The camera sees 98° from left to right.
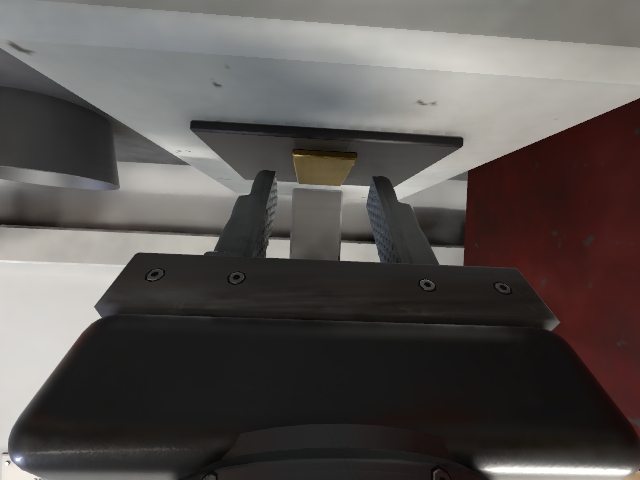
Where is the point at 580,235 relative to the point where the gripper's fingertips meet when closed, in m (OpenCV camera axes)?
(0.197, 0.026, 0.050)

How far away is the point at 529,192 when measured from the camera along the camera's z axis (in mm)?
262

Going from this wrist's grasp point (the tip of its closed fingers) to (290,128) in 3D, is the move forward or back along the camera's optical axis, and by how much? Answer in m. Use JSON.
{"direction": "back", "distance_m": 0.042}

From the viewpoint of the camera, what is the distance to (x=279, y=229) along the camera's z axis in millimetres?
497

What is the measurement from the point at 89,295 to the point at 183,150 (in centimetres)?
48.0

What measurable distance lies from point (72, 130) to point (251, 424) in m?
0.337

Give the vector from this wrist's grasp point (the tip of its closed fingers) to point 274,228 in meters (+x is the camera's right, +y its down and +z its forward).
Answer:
(-0.084, 0.009, 0.336)

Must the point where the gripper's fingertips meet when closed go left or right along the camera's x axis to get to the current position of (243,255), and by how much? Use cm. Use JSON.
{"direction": "left", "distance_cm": 2.9}

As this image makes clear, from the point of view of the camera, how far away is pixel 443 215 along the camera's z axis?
0.509 metres

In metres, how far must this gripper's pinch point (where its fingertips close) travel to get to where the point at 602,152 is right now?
0.206

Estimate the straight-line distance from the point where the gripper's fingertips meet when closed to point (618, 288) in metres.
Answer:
0.207

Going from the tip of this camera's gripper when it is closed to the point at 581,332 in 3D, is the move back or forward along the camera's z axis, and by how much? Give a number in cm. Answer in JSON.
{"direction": "forward", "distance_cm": 4.6}

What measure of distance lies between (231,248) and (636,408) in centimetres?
25.9

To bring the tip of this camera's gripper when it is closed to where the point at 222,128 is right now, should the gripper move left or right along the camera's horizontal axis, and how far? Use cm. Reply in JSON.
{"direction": "left", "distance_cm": 4.3}

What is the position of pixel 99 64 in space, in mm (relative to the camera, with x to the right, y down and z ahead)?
(-65, -52, 82)

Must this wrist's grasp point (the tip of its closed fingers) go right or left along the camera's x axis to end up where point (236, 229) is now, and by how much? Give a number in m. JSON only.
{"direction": "left", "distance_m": 0.035}

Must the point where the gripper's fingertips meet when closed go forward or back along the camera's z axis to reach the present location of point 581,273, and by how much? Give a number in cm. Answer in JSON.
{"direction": "forward", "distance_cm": 4.8}

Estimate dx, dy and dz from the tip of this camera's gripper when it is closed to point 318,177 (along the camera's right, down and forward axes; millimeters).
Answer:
(-3, -11, 18)

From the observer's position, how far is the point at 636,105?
0.178m

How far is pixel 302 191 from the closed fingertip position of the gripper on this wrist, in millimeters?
111
